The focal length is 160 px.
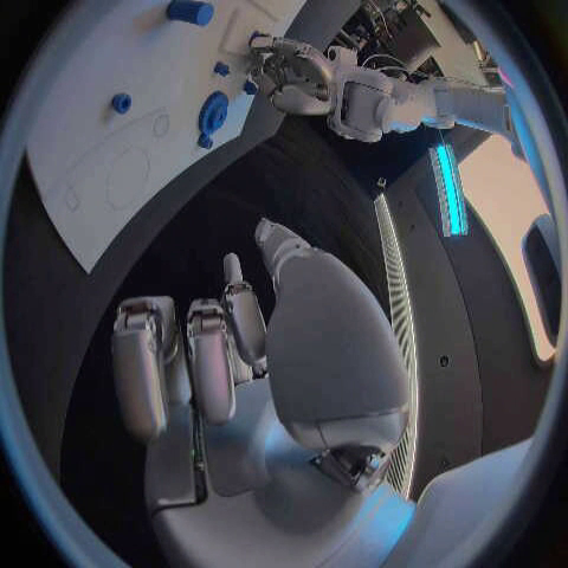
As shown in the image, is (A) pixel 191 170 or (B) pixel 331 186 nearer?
(A) pixel 191 170

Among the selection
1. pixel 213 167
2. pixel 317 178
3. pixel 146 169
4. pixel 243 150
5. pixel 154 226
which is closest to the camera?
pixel 146 169

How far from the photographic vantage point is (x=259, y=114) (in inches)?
14.34

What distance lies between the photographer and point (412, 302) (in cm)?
132.9

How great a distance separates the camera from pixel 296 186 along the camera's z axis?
122.8 cm

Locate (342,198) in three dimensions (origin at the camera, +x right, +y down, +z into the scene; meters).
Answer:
(0.747, -0.801, 1.694)

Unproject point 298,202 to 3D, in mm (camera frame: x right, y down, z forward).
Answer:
(155, -498, 1173)

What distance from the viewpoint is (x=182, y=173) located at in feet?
0.798

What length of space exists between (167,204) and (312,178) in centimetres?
149.6

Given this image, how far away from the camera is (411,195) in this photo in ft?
5.959

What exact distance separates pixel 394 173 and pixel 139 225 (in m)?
3.439

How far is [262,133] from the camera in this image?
49.2 centimetres

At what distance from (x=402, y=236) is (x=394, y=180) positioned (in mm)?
1231

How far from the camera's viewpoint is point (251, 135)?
426 mm

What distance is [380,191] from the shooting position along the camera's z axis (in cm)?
252.4

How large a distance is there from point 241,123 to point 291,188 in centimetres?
94.2

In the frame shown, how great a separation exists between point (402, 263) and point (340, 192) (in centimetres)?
104.2

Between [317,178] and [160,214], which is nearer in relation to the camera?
[160,214]

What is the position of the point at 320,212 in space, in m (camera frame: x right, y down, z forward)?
(0.356, -0.491, 1.306)

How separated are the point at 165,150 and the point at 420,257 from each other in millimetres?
2179

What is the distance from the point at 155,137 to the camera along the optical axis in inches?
5.04

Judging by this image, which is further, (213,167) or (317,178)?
(317,178)

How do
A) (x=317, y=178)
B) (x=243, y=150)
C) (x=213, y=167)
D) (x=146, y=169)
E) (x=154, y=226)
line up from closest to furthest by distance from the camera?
(x=146, y=169)
(x=154, y=226)
(x=213, y=167)
(x=243, y=150)
(x=317, y=178)
